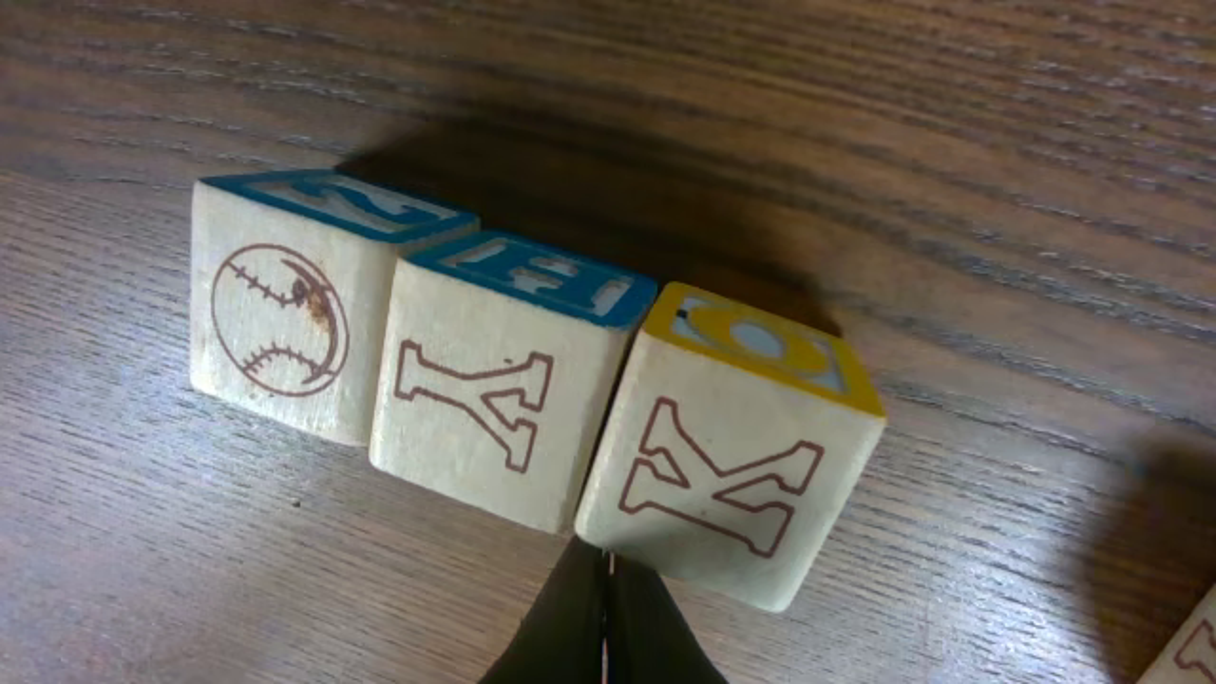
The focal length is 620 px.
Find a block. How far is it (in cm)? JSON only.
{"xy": [745, 426], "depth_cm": 6.9}
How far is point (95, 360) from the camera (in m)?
0.131
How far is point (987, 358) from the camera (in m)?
0.093
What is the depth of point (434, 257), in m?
0.077
